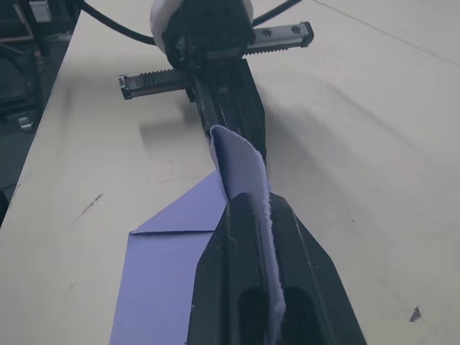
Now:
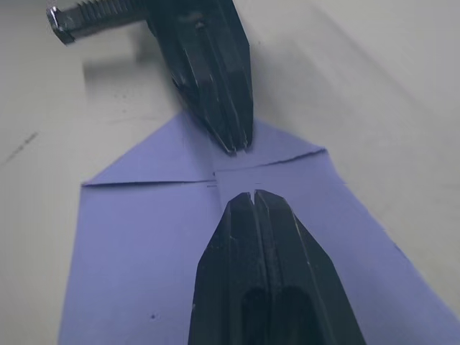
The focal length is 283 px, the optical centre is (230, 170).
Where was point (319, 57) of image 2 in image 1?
[330, 117]
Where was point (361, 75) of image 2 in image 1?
[368, 129]
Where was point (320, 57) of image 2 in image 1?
[330, 116]
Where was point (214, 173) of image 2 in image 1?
hidden
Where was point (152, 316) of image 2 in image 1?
out of view
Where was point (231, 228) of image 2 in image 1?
on the gripper
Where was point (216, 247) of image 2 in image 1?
on the gripper
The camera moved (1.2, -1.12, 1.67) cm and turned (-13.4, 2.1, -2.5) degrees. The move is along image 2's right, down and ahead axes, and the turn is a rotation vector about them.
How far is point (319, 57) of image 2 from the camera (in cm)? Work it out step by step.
Same point in image 1: (330, 117)
Lens distortion: small
Corrected for the turn = (330, 117) rotated by (13.4, -2.1, 2.5) degrees = (329, 50)
Disparity in x = 329 - 319 = 10 px
Pixels from centre = 329 - 230 = 99 px
Depth = (focal length * move right - pixels from centre * move ahead) / disparity = (283 * 1.2 - 99 * 1.67) / 10 = (339.6 - 165.33) / 10 = 174.27 / 10 = 17.4 cm
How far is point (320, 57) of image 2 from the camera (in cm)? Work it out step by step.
Same point in image 1: (330, 116)
Lens distortion: small
Corrected for the turn = (330, 116) rotated by (13.4, -2.1, 2.5) degrees = (329, 49)
Disparity in x = 329 - 320 = 9 px, too small to triangulate
Depth ≈ 17.4 cm
